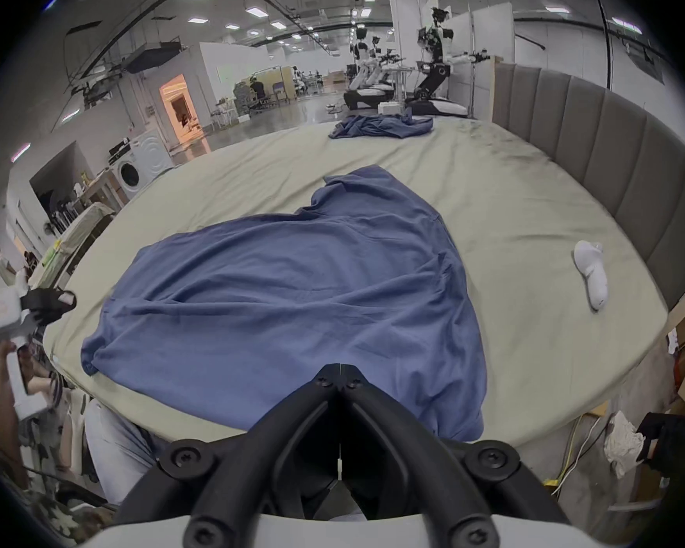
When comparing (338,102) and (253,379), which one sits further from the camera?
(338,102)

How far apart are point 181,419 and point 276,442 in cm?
21.9

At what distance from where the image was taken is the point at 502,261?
25.5 centimetres

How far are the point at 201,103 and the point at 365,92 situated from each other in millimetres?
5011

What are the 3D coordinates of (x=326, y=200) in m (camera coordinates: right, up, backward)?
(-0.027, 0.128, -0.372)

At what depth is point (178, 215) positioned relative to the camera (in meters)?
0.476

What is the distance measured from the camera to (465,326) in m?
0.192

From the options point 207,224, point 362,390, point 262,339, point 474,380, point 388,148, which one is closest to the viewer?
point 362,390

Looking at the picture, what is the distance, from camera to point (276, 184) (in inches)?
18.47

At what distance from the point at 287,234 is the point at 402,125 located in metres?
0.578

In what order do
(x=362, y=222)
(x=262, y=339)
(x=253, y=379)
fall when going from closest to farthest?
(x=253, y=379) → (x=262, y=339) → (x=362, y=222)

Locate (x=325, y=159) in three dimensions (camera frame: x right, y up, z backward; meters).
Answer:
(-0.044, 0.301, -0.533)

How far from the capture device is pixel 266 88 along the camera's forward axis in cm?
465.1

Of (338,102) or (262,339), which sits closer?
(262,339)

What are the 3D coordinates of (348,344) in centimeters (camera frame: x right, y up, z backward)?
(0.6, -6.7, -20.5)

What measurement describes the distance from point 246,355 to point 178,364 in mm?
99

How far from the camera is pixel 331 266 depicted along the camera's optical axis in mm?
278

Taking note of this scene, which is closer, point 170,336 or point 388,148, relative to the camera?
point 170,336

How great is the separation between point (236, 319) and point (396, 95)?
449.9 centimetres

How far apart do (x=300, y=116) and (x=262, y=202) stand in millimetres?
4217

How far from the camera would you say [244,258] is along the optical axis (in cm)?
30.9

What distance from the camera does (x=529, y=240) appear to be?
0.273 m

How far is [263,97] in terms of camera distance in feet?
15.800
